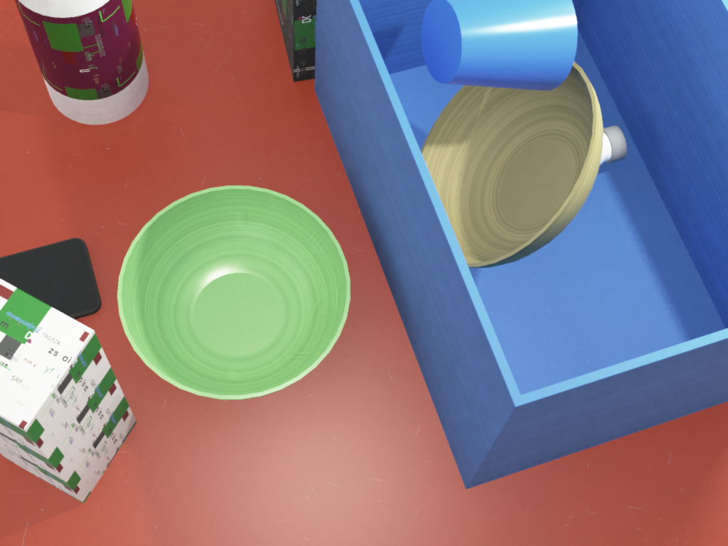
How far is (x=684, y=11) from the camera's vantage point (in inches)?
34.05

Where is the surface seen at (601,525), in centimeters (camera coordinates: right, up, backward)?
(18.3, -19.4, -87.8)

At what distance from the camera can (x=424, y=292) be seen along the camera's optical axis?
0.828 meters

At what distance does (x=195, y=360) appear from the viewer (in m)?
0.905

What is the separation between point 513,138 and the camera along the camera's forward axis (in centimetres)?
90.8

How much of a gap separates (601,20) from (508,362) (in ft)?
1.053

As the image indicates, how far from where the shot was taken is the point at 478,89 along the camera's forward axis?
2.969 feet

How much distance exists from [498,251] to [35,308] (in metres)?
0.346

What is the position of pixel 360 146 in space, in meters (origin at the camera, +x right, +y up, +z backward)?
(-0.003, 0.100, -0.900)

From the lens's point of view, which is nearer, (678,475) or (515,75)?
(515,75)

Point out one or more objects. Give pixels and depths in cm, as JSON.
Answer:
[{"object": "cup", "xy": [500, 43], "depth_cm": 78.4}, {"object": "bowl", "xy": [515, 165], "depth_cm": 90.1}]

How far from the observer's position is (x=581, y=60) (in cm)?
104.6

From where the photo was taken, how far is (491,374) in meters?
0.714

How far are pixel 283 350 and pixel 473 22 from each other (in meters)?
0.304

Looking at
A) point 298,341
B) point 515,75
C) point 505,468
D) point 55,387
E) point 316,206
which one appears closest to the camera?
point 55,387

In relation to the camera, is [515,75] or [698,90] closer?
[515,75]

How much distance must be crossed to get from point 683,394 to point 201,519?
1.217 ft

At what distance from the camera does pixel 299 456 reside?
88.7 centimetres
